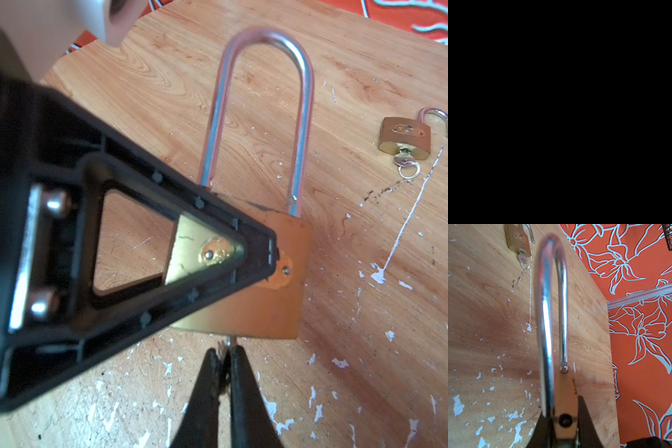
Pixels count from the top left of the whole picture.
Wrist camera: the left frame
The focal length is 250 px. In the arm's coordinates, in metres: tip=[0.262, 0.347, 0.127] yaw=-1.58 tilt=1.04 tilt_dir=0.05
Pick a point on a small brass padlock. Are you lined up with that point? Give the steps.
Small brass padlock: pixel (405, 138)
Spot straight below the gripper: (237, 374)
Offset right in the image ≈ 0.187 m
Offset up in the image ≈ 0.203 m
Image right, in the arm's axes = (cos(yaw), sin(yaw)) = (cos(-1.58), sin(-1.58)) = (-0.009, -1.000)
Image up, in the arm's axes = (-sin(yaw), cos(yaw)) = (1.000, -0.009)
Move = offset right * image right + offset up * image up = 0.187 * (-0.009, -1.000) + 0.203 * (1.000, -0.009) = (0.201, -0.189) m
New position = tip + move = (0.262, 0.347) + (0.201, -0.189) = (0.463, 0.158) m
Distance to move = sqrt(0.201^2 + (-0.189)^2) = 0.276 m
Lined up (within 0.02 m)? 0.276 >= 0.02, so no
